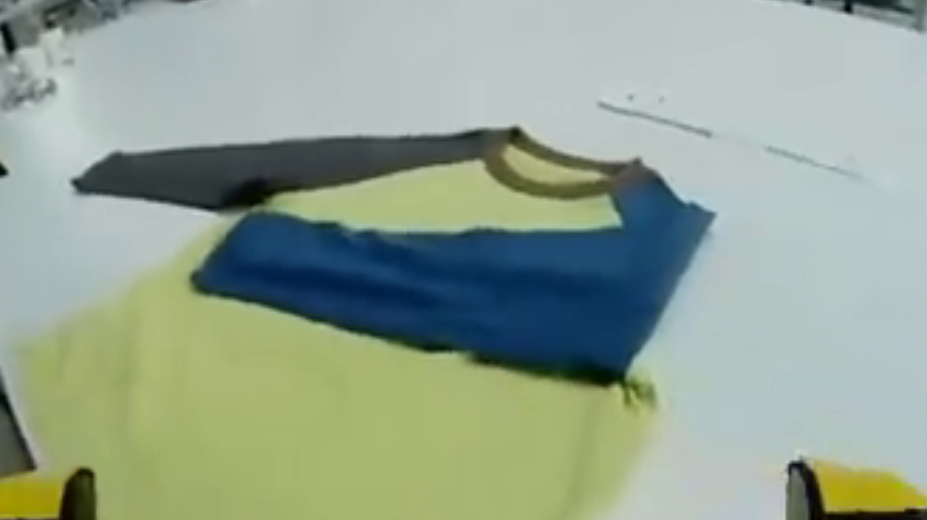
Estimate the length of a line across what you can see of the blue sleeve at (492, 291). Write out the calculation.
Actual size ~ 26.2 cm
Edge pixels: (266, 306), (680, 279)
Apparent size = sqrt((680 - 266)**2 + (306 - 279)**2) = 415 px
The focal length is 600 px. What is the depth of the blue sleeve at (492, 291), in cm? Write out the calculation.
Distance = focal length * actual size / apparent size = 600 * 26.2 / 415 = 37.9 cm
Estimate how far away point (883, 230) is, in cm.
35.6
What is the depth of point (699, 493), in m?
0.228
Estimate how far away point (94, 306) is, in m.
0.398
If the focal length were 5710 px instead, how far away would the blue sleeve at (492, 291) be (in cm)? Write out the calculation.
Distance = focal length * actual size / apparent size = 5710 * 26.2 / 415 = 360.5 cm
